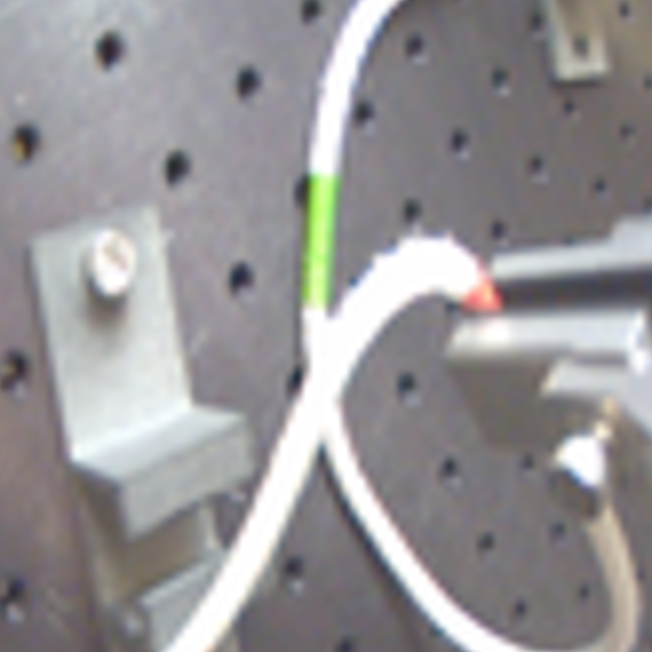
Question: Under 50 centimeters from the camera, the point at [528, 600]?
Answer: Yep

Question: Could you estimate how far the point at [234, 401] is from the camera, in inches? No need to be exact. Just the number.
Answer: 7

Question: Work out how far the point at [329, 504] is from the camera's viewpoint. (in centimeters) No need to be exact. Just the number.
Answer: 20

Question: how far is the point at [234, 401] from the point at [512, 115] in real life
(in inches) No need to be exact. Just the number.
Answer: 4

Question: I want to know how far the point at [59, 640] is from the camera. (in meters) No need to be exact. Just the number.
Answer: 0.16

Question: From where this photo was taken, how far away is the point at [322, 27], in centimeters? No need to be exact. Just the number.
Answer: 20

